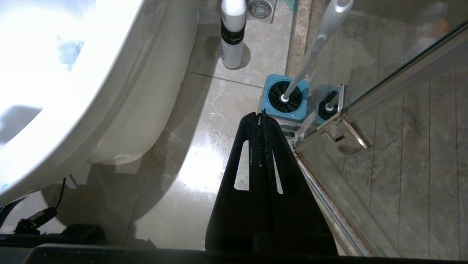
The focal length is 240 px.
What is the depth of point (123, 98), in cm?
34.3
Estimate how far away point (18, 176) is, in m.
0.245
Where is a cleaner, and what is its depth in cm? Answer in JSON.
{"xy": [233, 32], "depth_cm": 55.4}
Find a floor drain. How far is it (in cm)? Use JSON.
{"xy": [264, 15], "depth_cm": 75.8}
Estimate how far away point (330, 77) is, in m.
0.431
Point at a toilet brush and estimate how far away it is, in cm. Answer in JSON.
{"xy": [285, 97], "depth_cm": 52.2}
